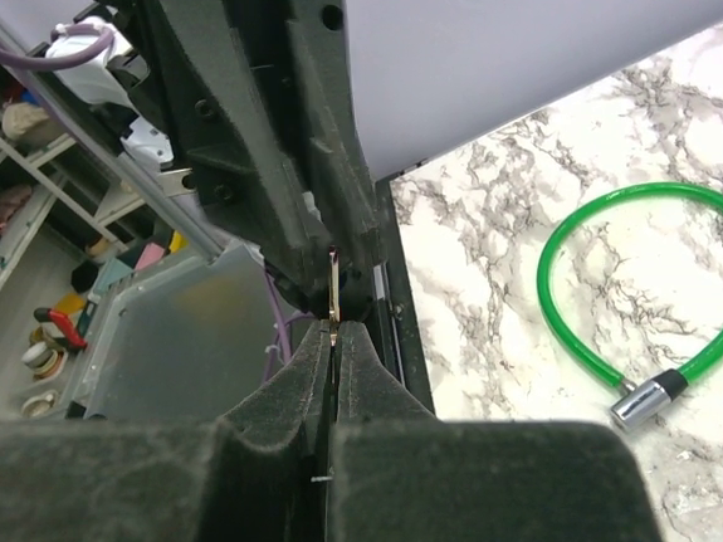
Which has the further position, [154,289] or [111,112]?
[154,289]

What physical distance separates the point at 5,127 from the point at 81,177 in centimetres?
47.3

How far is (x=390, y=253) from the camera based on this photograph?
2.094ft

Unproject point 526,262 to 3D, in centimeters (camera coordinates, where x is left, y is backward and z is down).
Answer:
(-17.5, -52.2, -0.9)

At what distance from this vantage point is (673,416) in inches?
14.32

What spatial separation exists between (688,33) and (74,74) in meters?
0.76

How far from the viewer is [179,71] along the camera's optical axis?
0.15 m

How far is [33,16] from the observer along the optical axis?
604 mm

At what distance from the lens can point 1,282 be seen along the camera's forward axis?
203.2cm

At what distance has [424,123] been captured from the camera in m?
0.74

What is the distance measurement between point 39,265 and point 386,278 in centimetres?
267.4

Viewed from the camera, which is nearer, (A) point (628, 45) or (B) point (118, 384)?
(A) point (628, 45)

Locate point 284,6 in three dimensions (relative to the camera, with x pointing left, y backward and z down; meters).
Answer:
(0.026, -0.164, -0.089)

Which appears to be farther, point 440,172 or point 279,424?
point 440,172

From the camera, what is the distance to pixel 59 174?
8.145ft

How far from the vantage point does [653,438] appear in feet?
1.19

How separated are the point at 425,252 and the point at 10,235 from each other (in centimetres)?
242.3

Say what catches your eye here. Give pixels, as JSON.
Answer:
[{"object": "thin metal key", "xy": [333, 293]}, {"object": "green cable lock", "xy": [643, 341]}]
